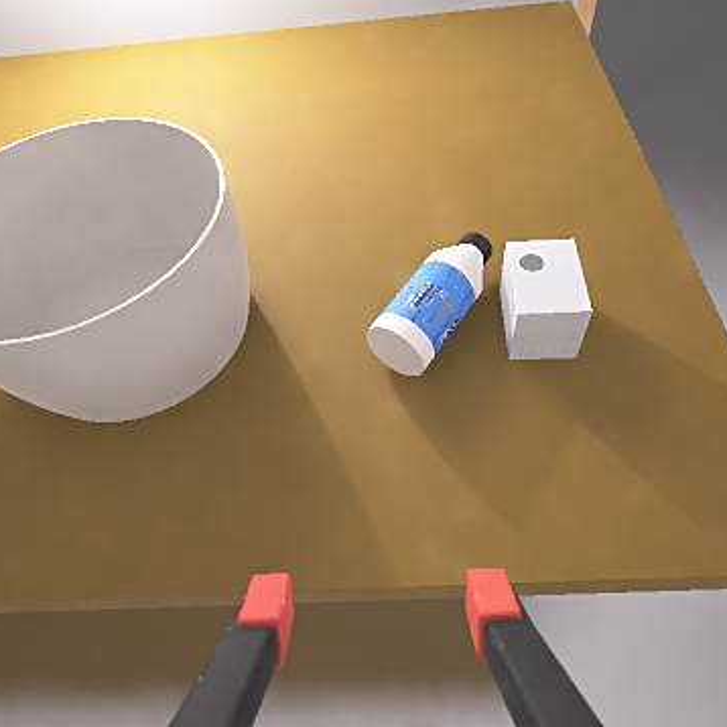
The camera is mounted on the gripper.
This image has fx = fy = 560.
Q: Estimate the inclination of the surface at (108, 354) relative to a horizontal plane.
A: 88°.
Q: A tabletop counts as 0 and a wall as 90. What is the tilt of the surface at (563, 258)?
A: 0°.
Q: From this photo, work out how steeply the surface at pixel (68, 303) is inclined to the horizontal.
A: 1°.
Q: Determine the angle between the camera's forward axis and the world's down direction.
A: 35°.
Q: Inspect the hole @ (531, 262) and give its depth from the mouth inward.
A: 0.010 metres.
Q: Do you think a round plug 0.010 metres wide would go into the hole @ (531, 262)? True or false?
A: True.
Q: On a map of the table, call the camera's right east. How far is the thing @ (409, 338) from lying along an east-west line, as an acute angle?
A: 55°.
